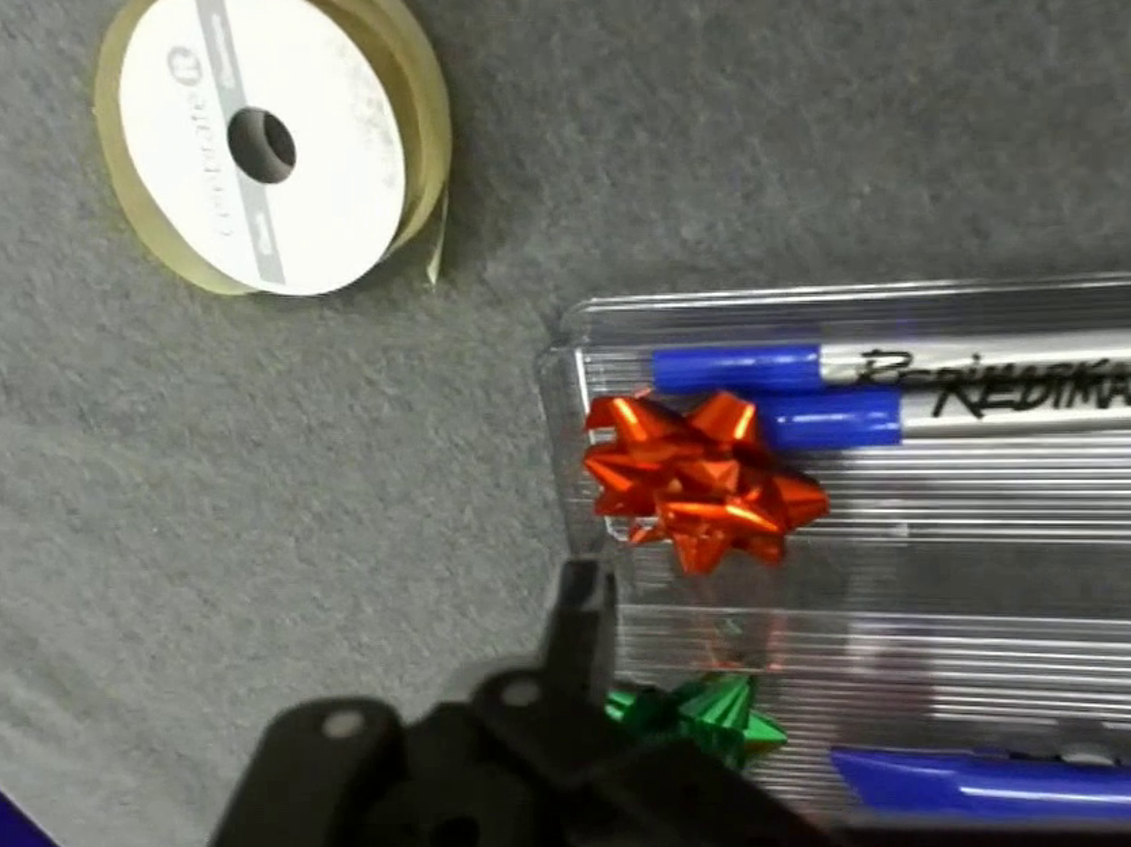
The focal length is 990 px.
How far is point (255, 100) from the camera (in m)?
0.254
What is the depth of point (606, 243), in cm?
27.1
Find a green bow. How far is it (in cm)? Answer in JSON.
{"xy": [716, 717], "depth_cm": 27.7}
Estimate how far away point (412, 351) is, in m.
0.303
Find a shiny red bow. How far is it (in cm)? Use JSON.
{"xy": [708, 481], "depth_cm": 25.9}
